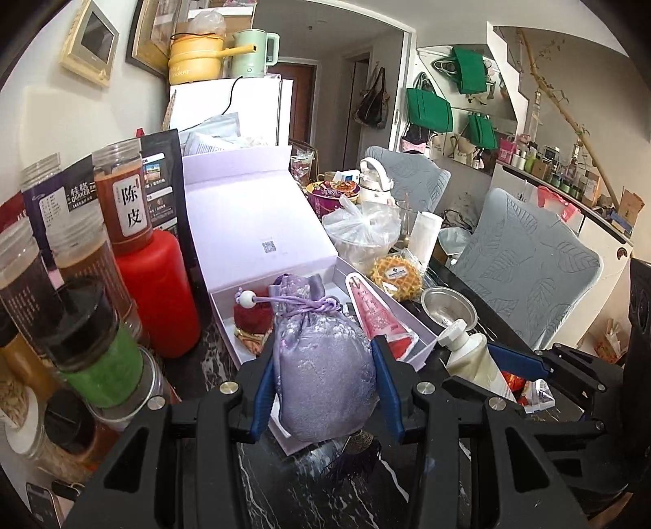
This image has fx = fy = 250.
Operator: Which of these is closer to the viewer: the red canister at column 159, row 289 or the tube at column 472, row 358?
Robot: tube
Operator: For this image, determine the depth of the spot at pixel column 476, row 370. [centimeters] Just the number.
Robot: 12.3
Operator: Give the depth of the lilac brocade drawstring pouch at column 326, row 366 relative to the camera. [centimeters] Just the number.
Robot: 8.8
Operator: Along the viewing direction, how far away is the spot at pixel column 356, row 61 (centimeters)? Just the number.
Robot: 222.2
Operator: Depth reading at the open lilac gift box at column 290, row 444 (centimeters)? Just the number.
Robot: 20.0
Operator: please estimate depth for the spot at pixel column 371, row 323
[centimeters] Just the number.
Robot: 34.3
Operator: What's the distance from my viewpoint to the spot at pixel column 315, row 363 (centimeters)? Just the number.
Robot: 8.7
